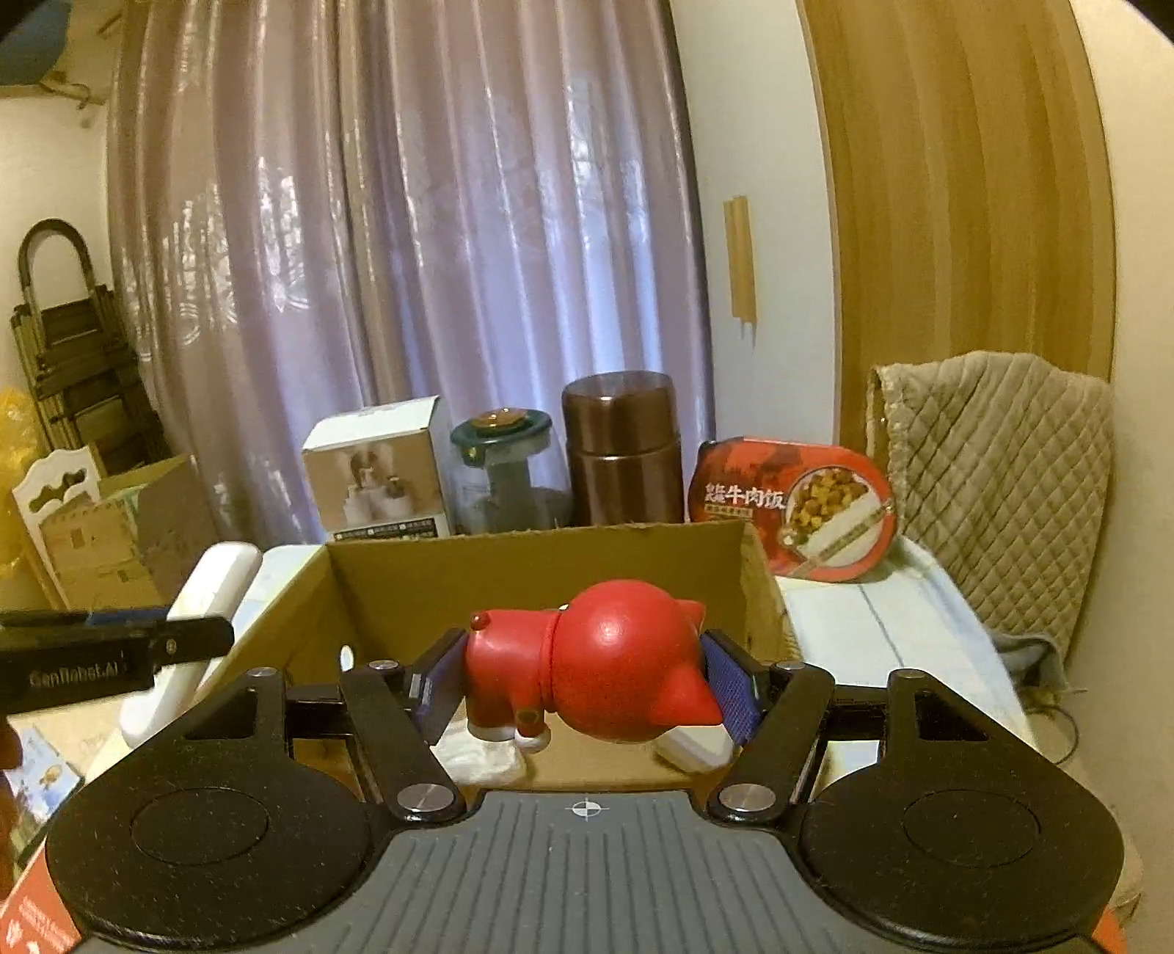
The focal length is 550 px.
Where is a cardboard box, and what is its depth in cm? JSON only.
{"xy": [389, 597], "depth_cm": 42.1}
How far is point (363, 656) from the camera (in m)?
0.45
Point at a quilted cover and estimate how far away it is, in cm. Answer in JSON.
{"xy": [1000, 445], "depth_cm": 50.3}
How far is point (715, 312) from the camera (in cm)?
118.9
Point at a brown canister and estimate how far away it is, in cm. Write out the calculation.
Position in the image: (621, 415)
Opposite edges: (567, 455), (680, 444)
Size in the image = √((680 - 567)² + (455 - 444)²) = 114 px
Real size ≈ 10.8 cm
Distance = focal length × real size / size in the image = 550 × 10.8 / 114 = 52.1 cm
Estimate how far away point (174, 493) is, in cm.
96.9
